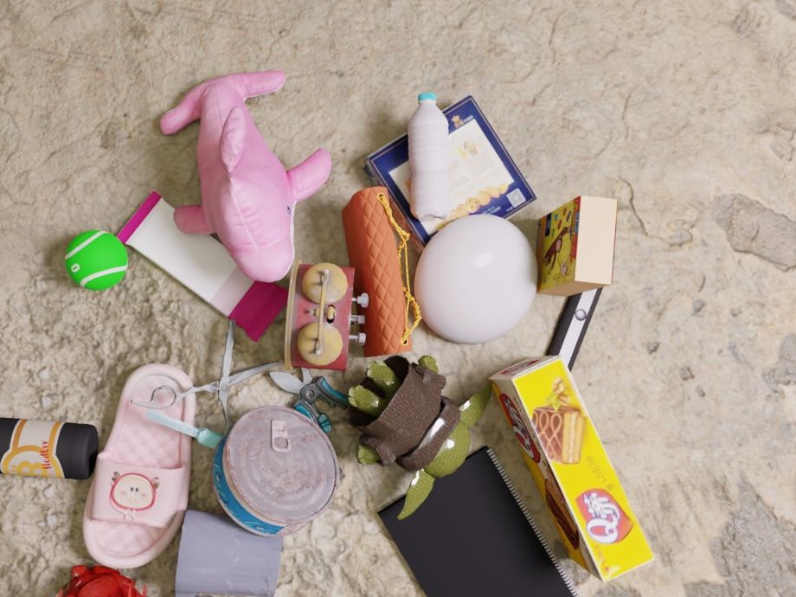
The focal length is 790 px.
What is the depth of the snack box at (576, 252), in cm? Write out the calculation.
Edge pixels: (576, 197), (576, 293)
Actual span: about 10.6 cm
Span in pixels = 293 - 197 = 96 px
Distance from the camera = focal length * actual span / span in pixels = 790 * 10.6 / 96 = 87.2 cm
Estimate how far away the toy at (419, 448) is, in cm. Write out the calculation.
Edge pixels: (401, 356), (401, 519)
Actual span: about 17.6 cm
Span in pixels = 519 - 356 = 163 px
Distance from the camera = focal length * actual span / span in pixels = 790 * 17.6 / 163 = 85.3 cm
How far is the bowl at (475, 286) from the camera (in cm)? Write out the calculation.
Edge pixels: (477, 214), (477, 344)
Actual span: about 14.3 cm
Span in pixels = 344 - 214 = 130 px
Distance from the camera = focal length * actual span / span in pixels = 790 * 14.3 / 130 = 86.9 cm
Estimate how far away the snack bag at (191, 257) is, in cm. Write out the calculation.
Edge pixels: (134, 214), (274, 319)
Actual span: about 19.8 cm
Span in pixels = sqrt((274 - 134)^2 + (319 - 214)^2) = 175 px
Distance from the camera = focal length * actual span / span in pixels = 790 * 19.8 / 175 = 89.4 cm
